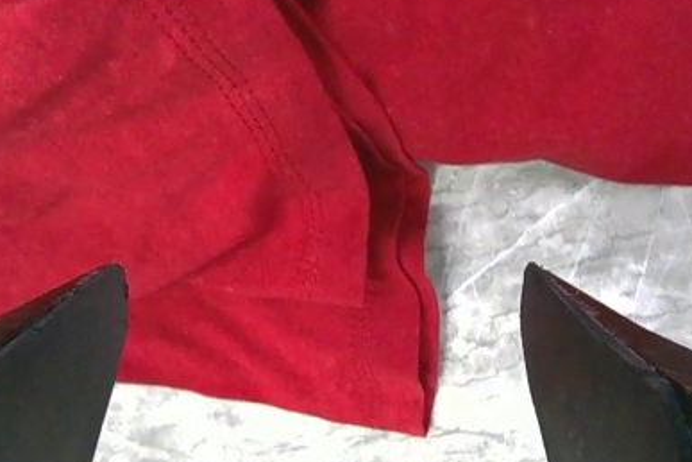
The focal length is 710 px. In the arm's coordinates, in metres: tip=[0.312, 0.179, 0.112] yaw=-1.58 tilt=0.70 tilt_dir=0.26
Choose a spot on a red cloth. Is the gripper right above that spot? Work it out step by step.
Red cloth: at (177, 18)
Spot straight below the gripper: (387, 205)
Error right in the image ≈ -0.035 m
Error up in the image ≈ 0.057 m
Image right, in the arm's axes = (cos(yaw), sin(yaw)) = (cos(-1.58), sin(-1.58)) = (-0.009, -1.000)
Image up, in the arm's axes = (-sin(yaw), cos(yaw)) = (1.000, -0.009)
Move = error right × image right + error up × image up = -0.035 × (-0.009, -1.000) + 0.057 × (1.000, -0.009) = (0.057, 0.034) m
Target = tip + move = (0.312, 0.179) + (0.057, 0.034) = (0.369, 0.213) m
Length of the move = √(0.057² + 0.034²) = 0.066 m
Lined up (within 0.02 m)? 0.066 ≥ 0.02, so no
